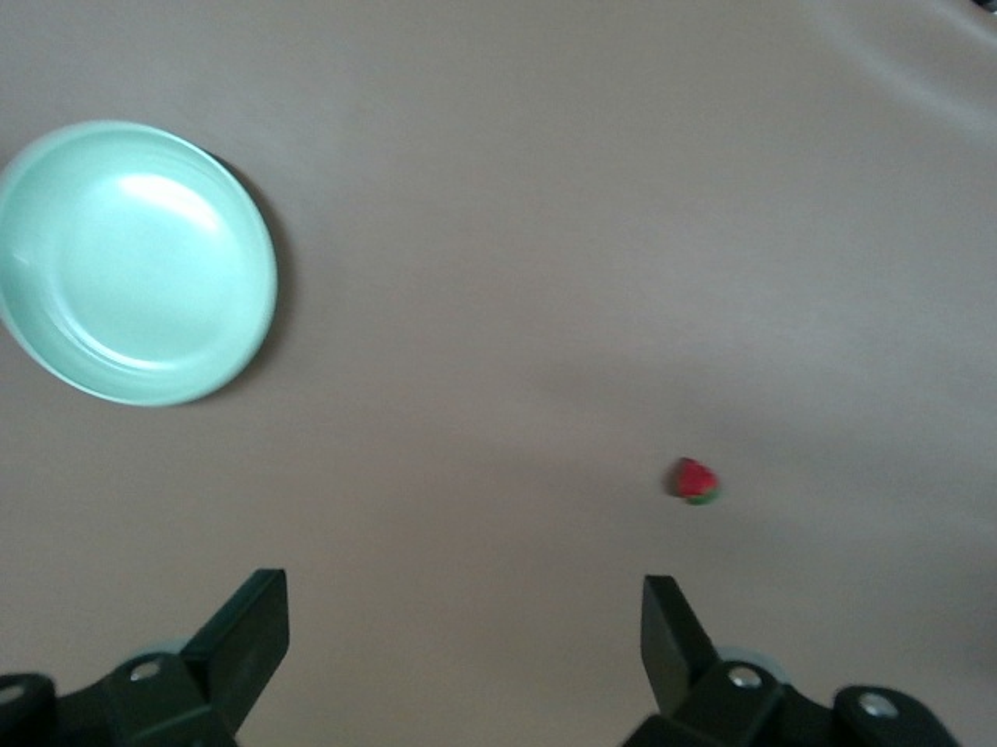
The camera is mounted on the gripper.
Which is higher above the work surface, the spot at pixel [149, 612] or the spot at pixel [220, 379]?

The spot at pixel [220, 379].

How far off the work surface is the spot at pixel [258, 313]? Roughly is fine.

2 cm.

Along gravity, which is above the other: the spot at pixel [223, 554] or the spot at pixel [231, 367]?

The spot at pixel [231, 367].

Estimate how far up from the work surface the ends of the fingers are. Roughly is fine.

32 cm.

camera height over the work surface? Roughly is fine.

47 cm.

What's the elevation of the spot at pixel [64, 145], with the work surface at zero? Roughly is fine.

2 cm.

